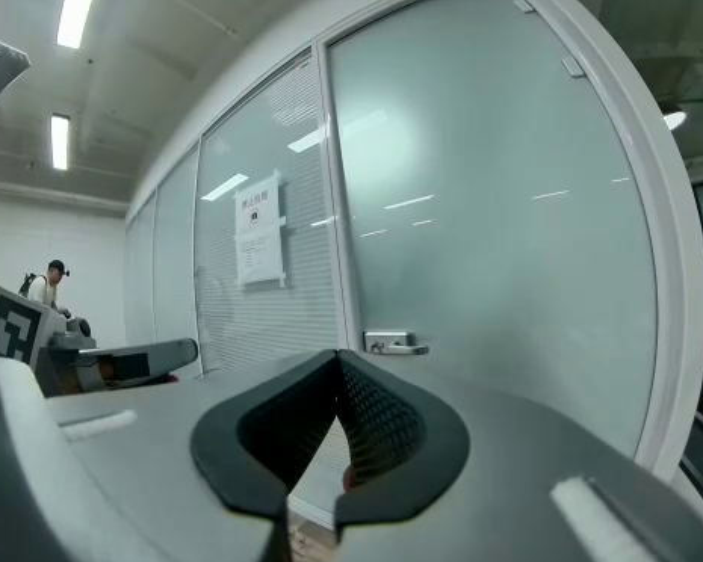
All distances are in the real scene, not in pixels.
The point at <145, 132> is how far from the point at <150, 366>? A rough figure will do. Answer: roughly 3937 millimetres
Tell me which of the point at <343, 162> and the point at <484, 92> sits nearer to the lens. Answer: the point at <484, 92>
Estimate how far from the lens the point at <200, 212> is. A rough figure will do. Answer: roughly 1164 millimetres
Compute the norm of the vector from the point at <484, 92> to the point at <331, 310>. A rough figure will do. Answer: roughly 807 millimetres
How far is the point at <303, 172> from me, looking through this camera? A rough figure will do. Answer: roughly 771 millimetres
Based on this photo, what's the distance between the point at <343, 162> and the point at <303, 172>? A rough figure will do. Answer: roughly 169 millimetres
What's the distance to the point at <145, 132> from the camera position? A rough figure will do. Answer: roughly 2088 millimetres
